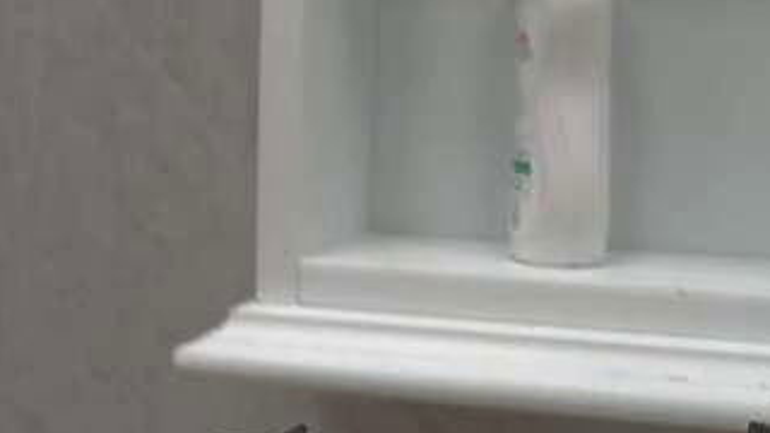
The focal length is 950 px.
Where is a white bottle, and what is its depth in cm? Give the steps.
Position in the image: (564, 1)
Edge pixels: (521, 73), (610, 75)
Apparent span = sqrt((610 - 521)^2 + (75 - 73)^2) = 89 px
Physical span ≈ 3.6 cm
Depth = focal length * physical span / apparent span = 950 * 3.6 / 89 = 38.4 cm
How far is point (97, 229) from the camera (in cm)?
47.6
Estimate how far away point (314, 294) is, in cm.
36.3
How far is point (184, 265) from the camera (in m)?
0.470
